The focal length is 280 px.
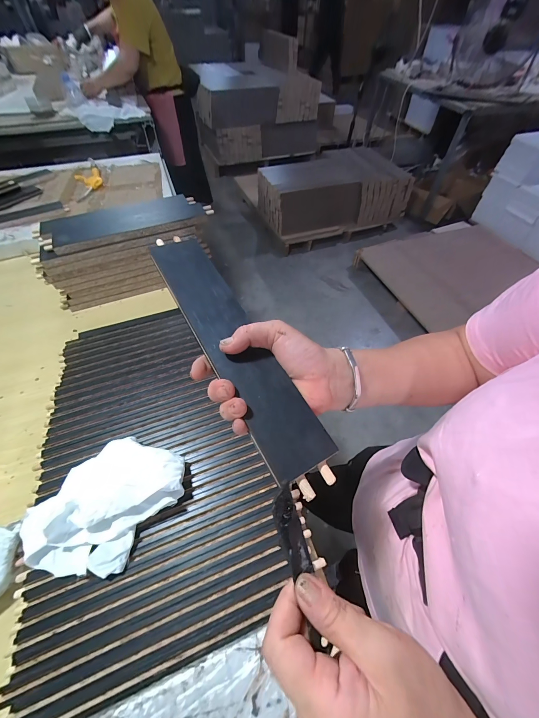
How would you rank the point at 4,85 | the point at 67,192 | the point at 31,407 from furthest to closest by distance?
1. the point at 4,85
2. the point at 67,192
3. the point at 31,407

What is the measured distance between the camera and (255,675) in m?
0.241

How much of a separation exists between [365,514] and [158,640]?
0.274 metres

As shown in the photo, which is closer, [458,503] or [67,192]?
[458,503]

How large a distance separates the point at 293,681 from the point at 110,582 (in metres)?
0.243

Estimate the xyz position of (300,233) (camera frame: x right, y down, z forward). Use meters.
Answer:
(0.246, -0.965, 2.167)

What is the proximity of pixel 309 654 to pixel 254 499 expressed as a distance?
0.191 m

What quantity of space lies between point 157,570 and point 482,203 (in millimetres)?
2774

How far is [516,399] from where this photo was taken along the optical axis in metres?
0.191

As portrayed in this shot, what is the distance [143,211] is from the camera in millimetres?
602

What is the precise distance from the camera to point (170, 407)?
0.412 m

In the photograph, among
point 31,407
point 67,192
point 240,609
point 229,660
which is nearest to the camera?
point 229,660

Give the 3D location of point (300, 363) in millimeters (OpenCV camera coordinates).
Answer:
(27, 5, 241)

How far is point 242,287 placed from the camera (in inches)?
76.79

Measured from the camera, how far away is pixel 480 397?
22.5cm

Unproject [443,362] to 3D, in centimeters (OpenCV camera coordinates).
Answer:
(18.5, 0.4, 29.2)

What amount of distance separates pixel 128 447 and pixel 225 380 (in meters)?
0.193

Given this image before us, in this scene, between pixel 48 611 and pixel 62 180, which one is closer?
pixel 48 611

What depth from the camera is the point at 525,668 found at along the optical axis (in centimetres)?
15.3

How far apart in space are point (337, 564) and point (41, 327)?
1154 mm

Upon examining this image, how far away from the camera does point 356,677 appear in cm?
14.3

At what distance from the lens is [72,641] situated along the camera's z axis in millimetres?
265

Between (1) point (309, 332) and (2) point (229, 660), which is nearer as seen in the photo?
(2) point (229, 660)
